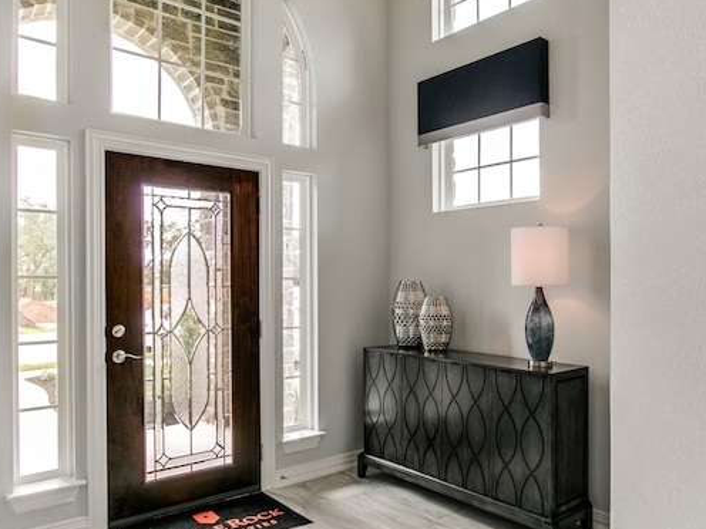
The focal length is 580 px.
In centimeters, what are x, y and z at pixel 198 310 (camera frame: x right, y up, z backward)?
(-88, -27, -340)

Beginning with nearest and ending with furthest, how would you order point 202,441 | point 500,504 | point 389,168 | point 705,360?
point 705,360 → point 500,504 → point 202,441 → point 389,168

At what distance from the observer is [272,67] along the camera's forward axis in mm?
3684

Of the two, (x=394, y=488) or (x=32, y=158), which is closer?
(x=32, y=158)

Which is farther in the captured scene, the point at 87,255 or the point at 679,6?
the point at 87,255

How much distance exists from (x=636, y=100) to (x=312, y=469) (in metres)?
3.00

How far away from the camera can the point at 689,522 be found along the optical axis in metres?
1.51

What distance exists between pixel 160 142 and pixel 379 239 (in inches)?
64.2

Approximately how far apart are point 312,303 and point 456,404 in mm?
1221

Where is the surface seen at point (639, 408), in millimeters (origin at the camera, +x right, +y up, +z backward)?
(869, -438, -1713)

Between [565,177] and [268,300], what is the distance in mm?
1889

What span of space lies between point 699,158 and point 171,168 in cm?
266

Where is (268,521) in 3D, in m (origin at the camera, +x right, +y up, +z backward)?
(-0.45, -1.37, -3.13)

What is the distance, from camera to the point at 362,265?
410 centimetres

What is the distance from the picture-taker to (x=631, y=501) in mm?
1761

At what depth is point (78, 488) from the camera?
117 inches

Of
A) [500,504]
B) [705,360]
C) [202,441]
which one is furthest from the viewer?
[202,441]

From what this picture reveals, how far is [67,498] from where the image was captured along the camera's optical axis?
2937mm

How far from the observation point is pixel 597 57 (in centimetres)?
296

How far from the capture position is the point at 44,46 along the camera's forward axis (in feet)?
9.98

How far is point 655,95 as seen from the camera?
1.65 m

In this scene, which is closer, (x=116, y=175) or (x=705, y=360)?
(x=705, y=360)

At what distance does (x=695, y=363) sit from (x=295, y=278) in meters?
2.72
